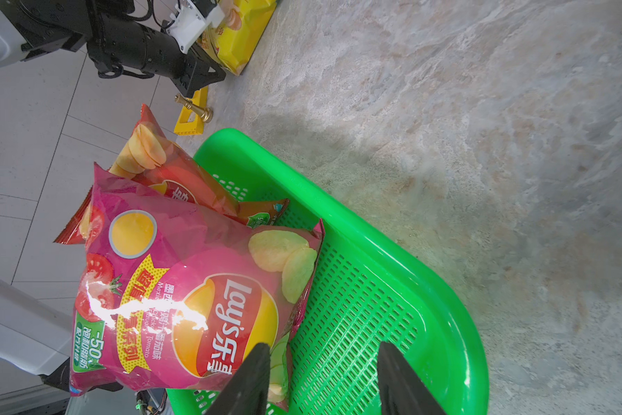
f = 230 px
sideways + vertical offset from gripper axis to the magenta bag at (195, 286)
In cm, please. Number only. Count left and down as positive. [10.9, 4.7]
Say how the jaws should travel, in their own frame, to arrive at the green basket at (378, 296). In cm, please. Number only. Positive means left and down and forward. [-5.9, 9.6, 13.2]
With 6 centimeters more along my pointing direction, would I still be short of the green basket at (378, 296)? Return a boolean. true
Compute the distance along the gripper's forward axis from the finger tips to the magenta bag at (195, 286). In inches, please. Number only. 3.5
